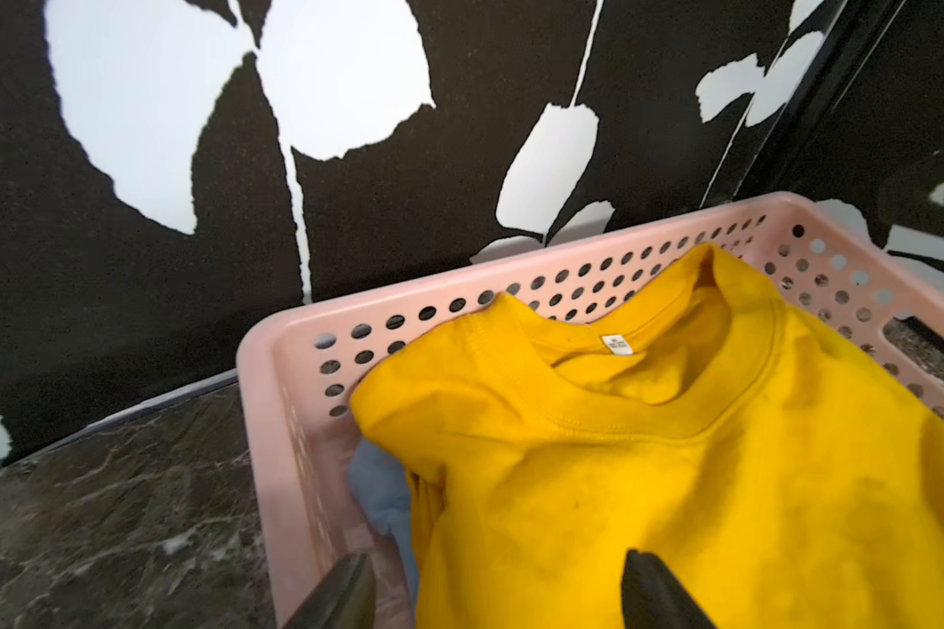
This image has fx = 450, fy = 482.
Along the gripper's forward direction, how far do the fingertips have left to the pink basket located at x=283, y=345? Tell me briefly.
88 mm in the pointing direction.
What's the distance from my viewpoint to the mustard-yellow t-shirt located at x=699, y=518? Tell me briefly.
Maybe 175 mm.
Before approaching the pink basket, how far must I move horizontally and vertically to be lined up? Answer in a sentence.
Move 82 mm left and 1 mm up.
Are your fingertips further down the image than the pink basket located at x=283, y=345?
Yes.
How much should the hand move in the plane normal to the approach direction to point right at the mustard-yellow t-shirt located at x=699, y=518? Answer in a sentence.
The gripper should go 79 mm right and 56 mm down.
